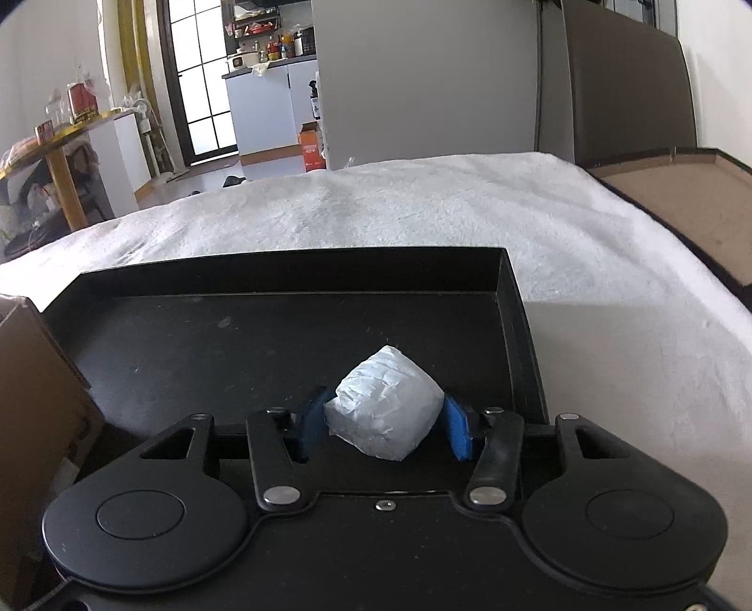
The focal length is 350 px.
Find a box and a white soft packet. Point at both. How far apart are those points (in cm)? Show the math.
Box: at (309, 137), depth ≈ 176.8 cm
White soft packet: at (387, 403), depth ≈ 11.5 cm
Gap across the image ≈ 109.9 cm
Depth gap = 176.8 - 11.5 = 165.3 cm
Straight-line distance = sqrt(gap across the image^2 + depth gap^2) = sqrt(109.9^2 + 165.3^2) = 198.5 cm
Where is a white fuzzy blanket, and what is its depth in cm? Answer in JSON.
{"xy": [643, 344], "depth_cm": 17.2}
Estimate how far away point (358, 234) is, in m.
0.326
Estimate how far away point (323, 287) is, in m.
0.237
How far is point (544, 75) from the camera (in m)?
1.094
